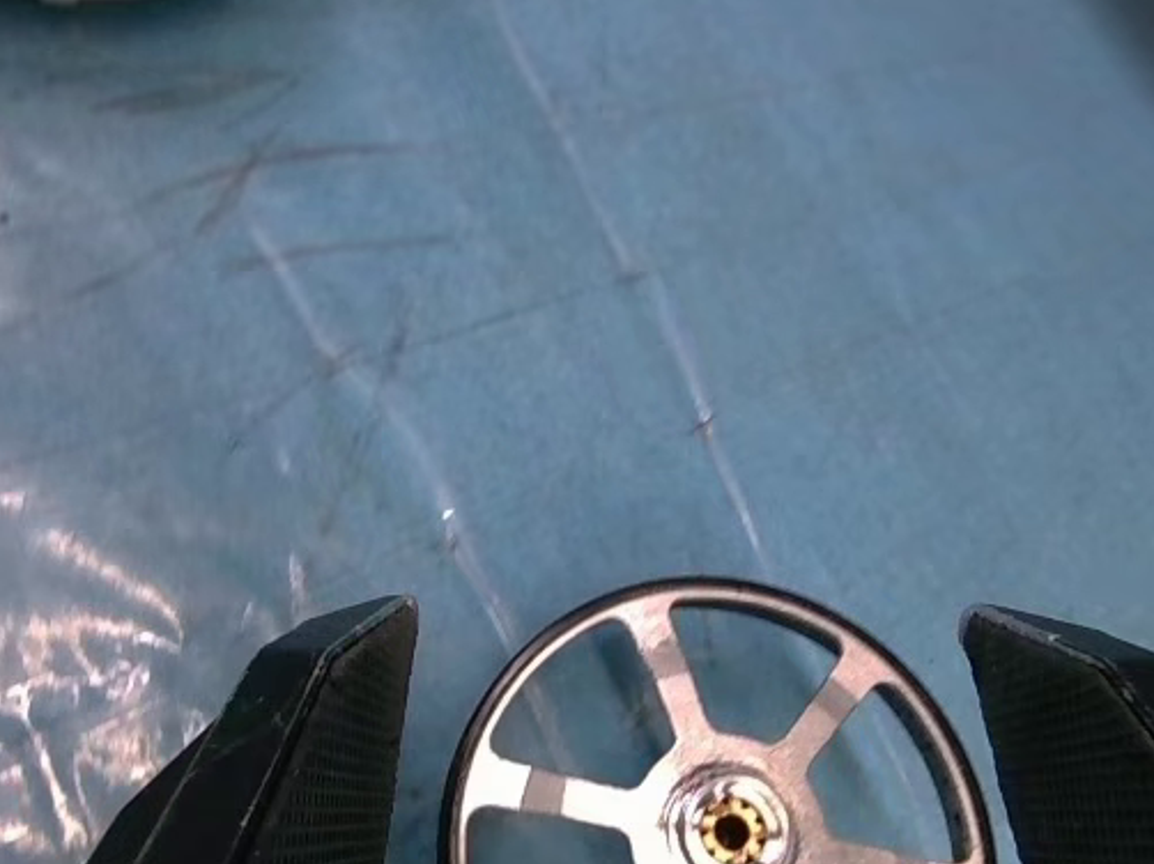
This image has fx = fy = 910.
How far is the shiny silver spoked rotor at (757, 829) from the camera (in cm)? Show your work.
Physical size ≈ 7.3 cm
Edge pixels: (447, 829), (987, 829)
Apparent size = 987 - 447 = 540 px
Distance from the camera = focal length * physical size / apparent size = 910 * 7.3 / 540 = 12.3 cm
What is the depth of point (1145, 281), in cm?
27.8
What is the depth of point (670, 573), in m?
0.174
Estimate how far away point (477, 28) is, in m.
0.205
